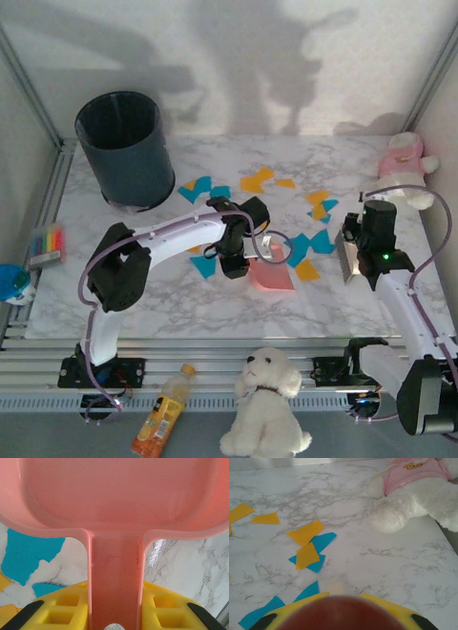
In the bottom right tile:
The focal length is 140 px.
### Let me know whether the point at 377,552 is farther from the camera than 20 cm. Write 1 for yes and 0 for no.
1

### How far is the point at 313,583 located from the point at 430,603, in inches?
approximately 8.4 in

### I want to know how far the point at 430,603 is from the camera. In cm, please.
approximately 24.7 cm

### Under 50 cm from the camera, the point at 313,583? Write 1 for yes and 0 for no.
1

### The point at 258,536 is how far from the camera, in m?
approximately 0.312 m

